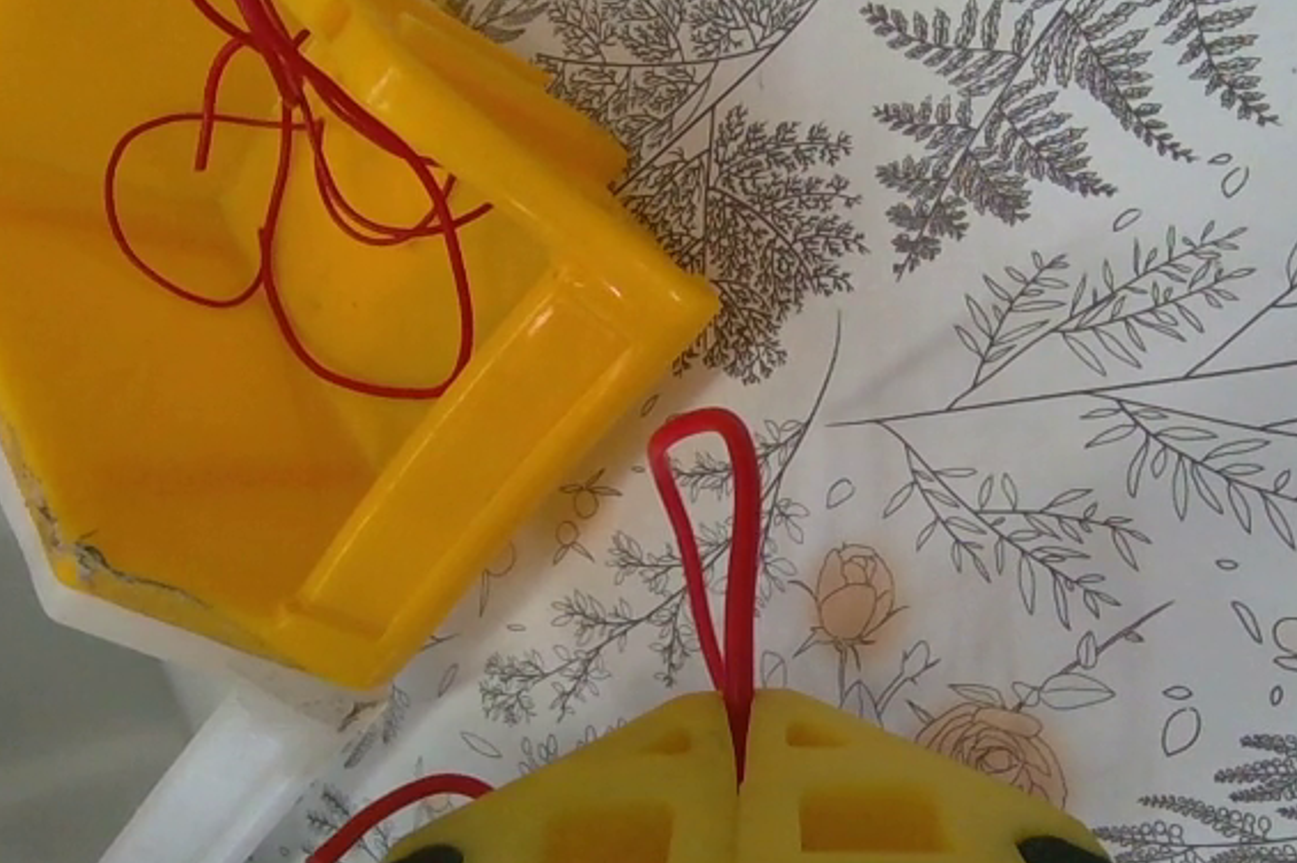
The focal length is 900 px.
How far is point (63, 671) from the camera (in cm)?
26.6
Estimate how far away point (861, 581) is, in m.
0.174
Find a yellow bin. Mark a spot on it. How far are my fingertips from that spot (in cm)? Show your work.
Where the fingertips would meet: pixel (736, 737), depth: about 9.3 cm
Yellow bin: pixel (283, 512), depth: about 20.5 cm
Ahead = object depth - fingertip depth = 20.5 - 9.3 = 11.2 cm
Right of the fingertips: about -10.3 cm
Down from the fingertips: about -0.9 cm
Distance = sqrt(ahead^2 + right^2 + down^2) = sqrt(11.2^2 + (-10.3)^2 + (-0.9)^2) = 15.2 cm
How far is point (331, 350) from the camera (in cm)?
24.8
